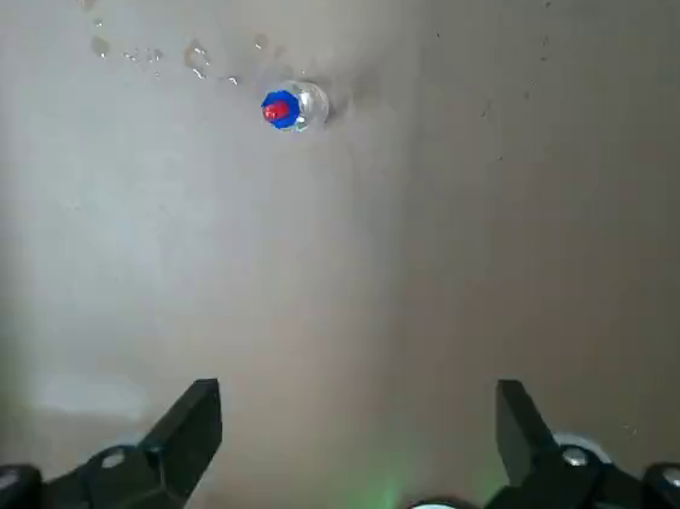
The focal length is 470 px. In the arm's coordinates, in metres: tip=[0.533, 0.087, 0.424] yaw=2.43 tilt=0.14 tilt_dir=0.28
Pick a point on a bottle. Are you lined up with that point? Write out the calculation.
Bottle: pixel (296, 105)
Spot straight below the gripper: (408, 187)
Error right in the picture ≈ -0.104 m
Error up in the picture ≈ 0.096 m
Picture right, in the arm's axes = (cos(yaw), sin(yaw)) = (cos(2.43), sin(2.43)) = (-0.757, 0.653)
Picture up, in the arm's axes = (-sin(yaw), cos(yaw)) = (-0.653, -0.757)
Move = error right · picture right + error up · picture up = -0.104 · (-0.757, 0.653) + 0.096 · (-0.653, -0.757) = (0.016, -0.141) m
Goal = tip + move = (0.533, 0.087) + (0.016, -0.141) = (0.549, -0.054) m
Length of the move = √(0.016² + (-0.141)²) = 0.142 m
Lined up (within 0.02 m)? 0.142 ≥ 0.02, so no
